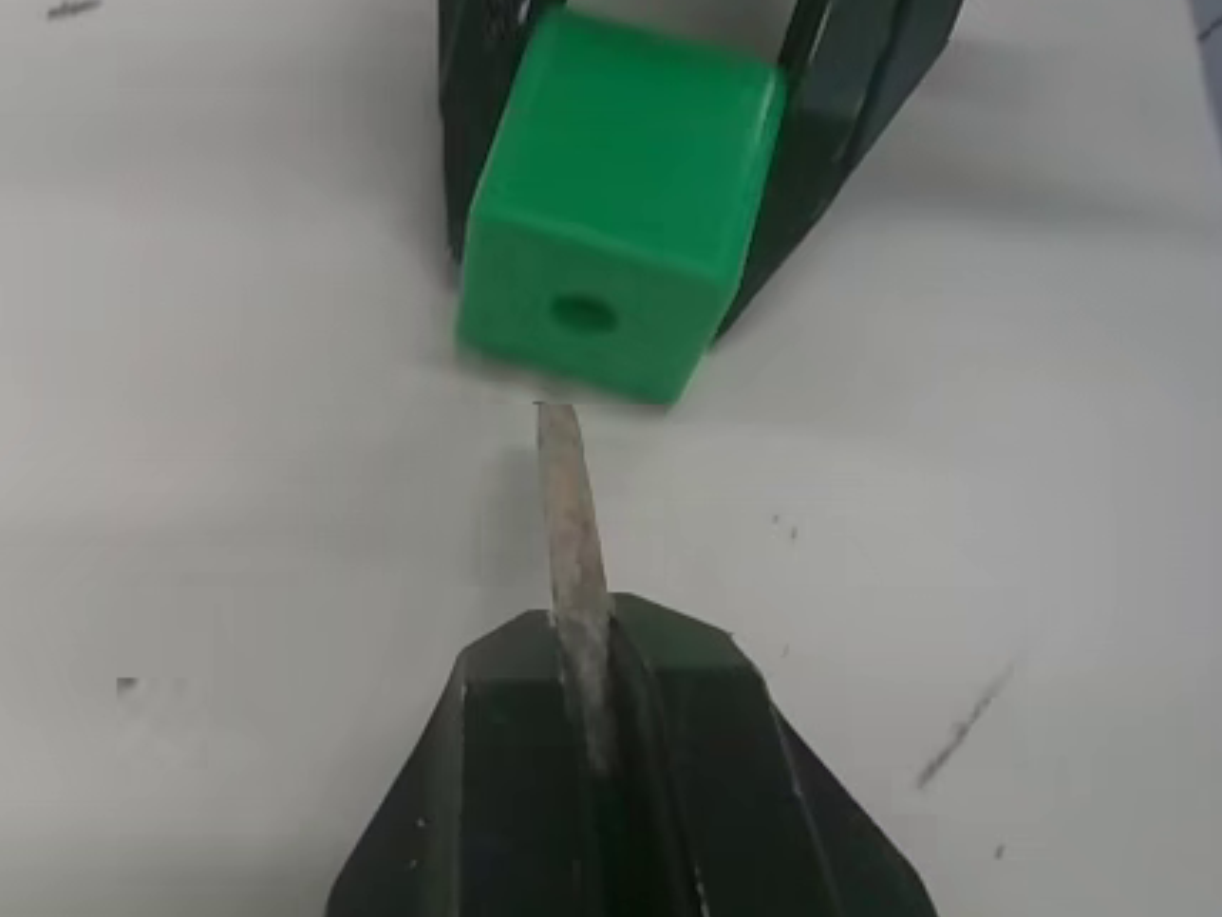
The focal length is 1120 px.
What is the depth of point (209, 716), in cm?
12.1
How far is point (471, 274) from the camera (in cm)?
12.9
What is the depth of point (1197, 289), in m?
0.154
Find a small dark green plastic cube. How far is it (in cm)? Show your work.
Position in the image: (625, 177)
Opposite edges: (570, 378), (660, 39)
Size in the image = √((660 − 570)² + (378 − 39)²) = 351 px
Physical size ≈ 4.1 cm
Distance from the camera = focal length × physical size / size in the image = 1120 × 4.1 / 351 = 13.1 cm
